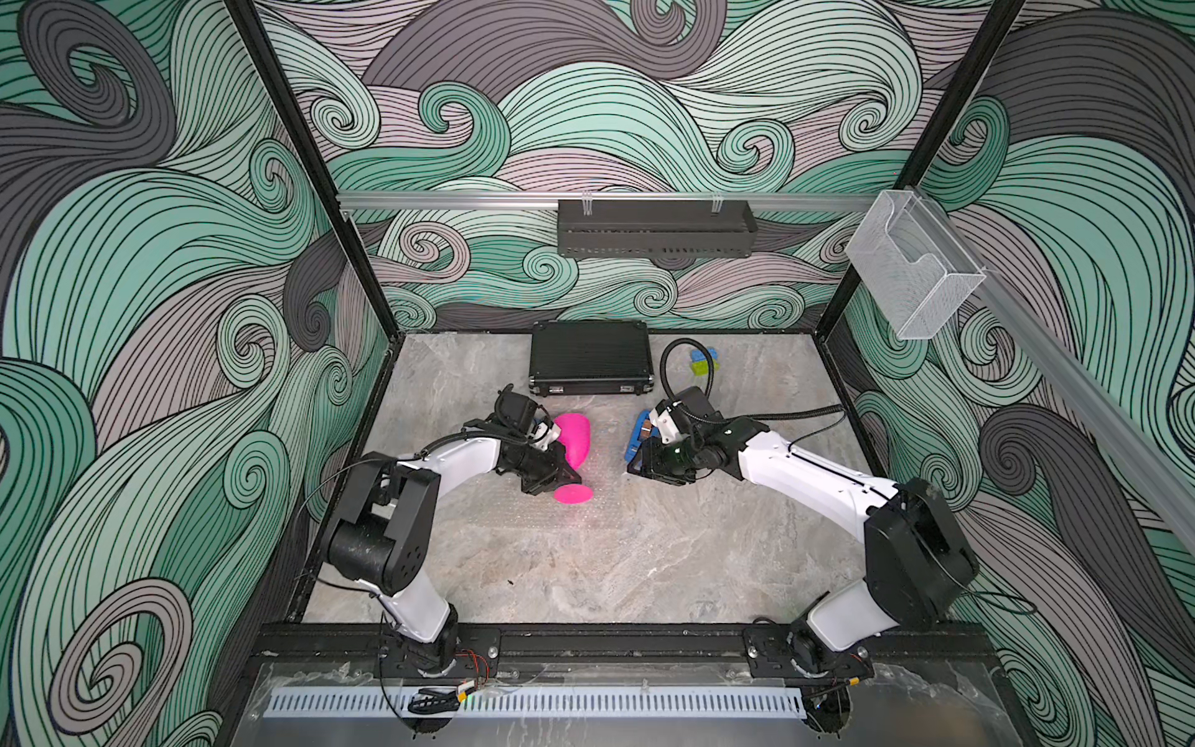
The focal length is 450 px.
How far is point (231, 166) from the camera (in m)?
0.721
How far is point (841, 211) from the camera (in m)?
1.019
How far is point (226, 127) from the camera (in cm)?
71.0
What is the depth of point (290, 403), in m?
0.863
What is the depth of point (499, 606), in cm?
80.1
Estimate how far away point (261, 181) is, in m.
0.785
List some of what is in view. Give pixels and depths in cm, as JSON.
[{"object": "white slotted cable duct", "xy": [482, 703], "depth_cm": 71.1}, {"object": "black hard case", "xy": [559, 364], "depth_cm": 110.7}]
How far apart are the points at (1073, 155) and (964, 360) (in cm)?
33.9
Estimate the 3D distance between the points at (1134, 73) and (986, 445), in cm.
54.3
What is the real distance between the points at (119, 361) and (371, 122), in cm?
58.7
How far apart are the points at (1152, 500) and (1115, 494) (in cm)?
8.0
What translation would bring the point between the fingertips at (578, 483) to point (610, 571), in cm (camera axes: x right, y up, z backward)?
6.0, -15.2, 4.8
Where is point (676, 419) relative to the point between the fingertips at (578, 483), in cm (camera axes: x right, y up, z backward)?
15.8, 14.4, 17.2
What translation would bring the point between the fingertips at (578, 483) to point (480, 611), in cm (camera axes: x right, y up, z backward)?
-17.1, -20.2, 9.1
